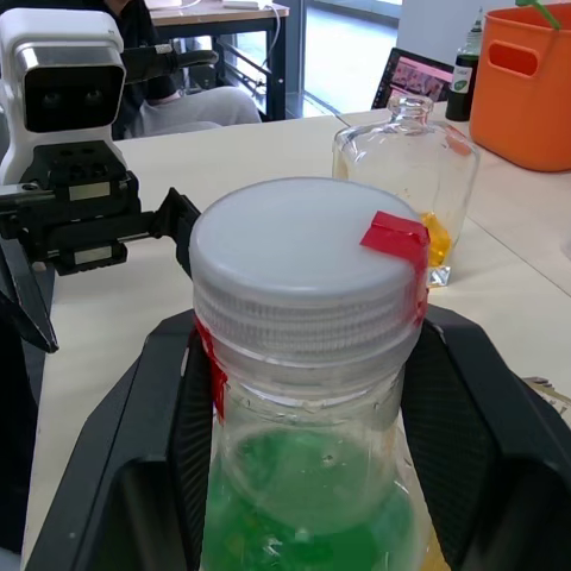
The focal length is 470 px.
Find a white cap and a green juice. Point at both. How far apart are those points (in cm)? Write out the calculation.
White cap: at (289, 290), depth ≈ 6.2 cm
Green juice: at (308, 506), depth ≈ 8.7 cm
Gap in the image plane ≈ 4.1 cm
Depth gap = 8.7 − 6.2 = 2.5 cm
Straight-line distance = √(gap in the image plane² + depth gap²) = √(4.1² + 2.5²) = 4.8 cm
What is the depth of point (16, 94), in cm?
18.0
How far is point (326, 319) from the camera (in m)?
0.063
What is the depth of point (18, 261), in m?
0.189
